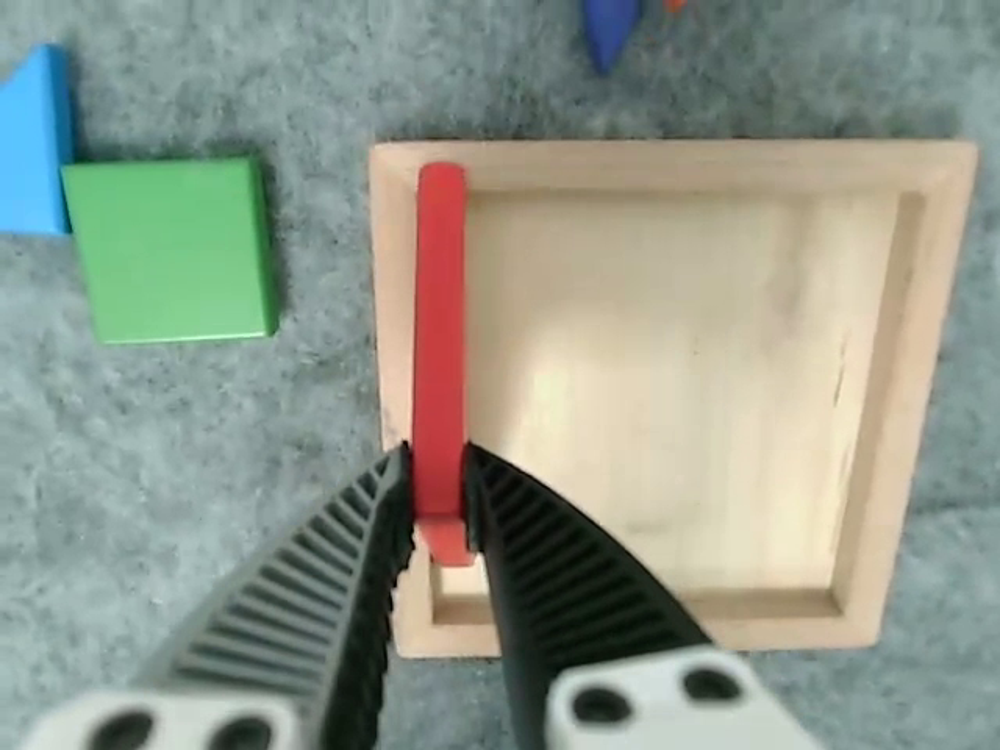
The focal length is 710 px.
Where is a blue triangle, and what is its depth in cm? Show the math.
Position in the image: (39, 141)
Edge pixels: (36, 47), (36, 233)
Size in pixels = 233 − 47 = 186 px
True size ≈ 3.1 cm
Depth = focal length × true size ÷ size in pixels = 710 × 3.1 ÷ 186 = 11.8 cm
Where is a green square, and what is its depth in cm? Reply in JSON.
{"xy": [175, 247], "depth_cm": 12.6}
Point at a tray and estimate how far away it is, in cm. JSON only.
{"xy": [925, 391], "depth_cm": 14.4}
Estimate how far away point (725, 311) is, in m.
0.136
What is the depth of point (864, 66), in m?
0.129
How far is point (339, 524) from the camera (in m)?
0.102
